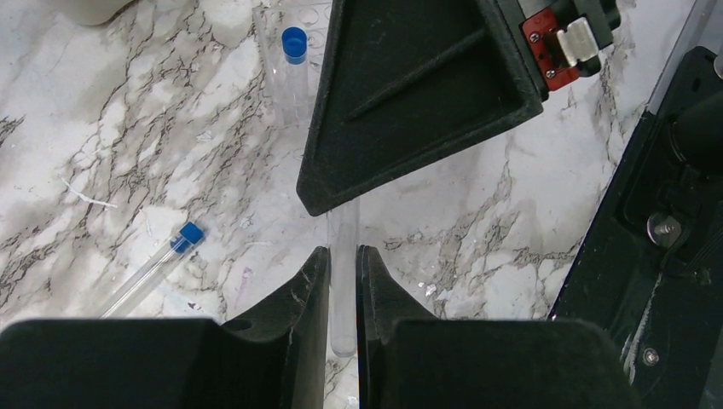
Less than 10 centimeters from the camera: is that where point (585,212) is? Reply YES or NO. NO
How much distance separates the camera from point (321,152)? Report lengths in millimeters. 125
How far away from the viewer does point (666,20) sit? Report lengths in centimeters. 35.0
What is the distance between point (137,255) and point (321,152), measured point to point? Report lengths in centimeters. 17.8
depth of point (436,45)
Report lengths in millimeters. 100
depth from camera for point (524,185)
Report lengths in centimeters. 28.7
